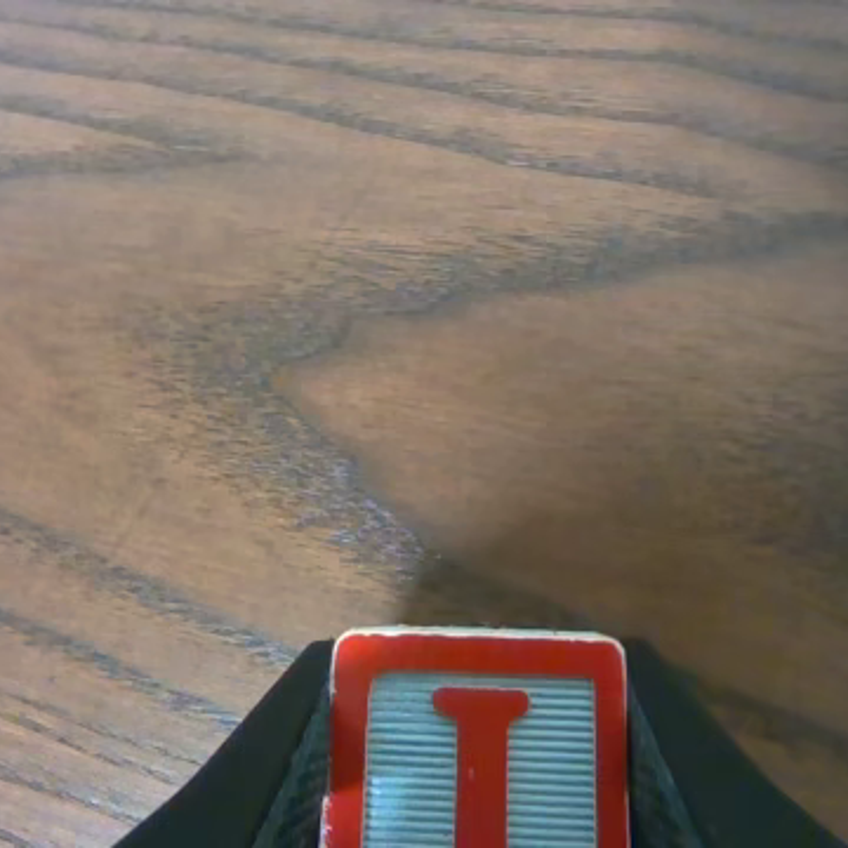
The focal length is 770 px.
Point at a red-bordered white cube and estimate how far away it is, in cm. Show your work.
Location: (479, 714)
Endpoints: (333, 738), (625, 738)
Apparent size = 625 - 333 = 292 px
Real size ≈ 2.9 cm
Distance = focal length · real size / apparent size = 770 · 2.9 / 292 = 7.6 cm
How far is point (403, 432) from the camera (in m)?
0.119
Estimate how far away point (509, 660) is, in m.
0.076
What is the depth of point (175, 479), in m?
0.124
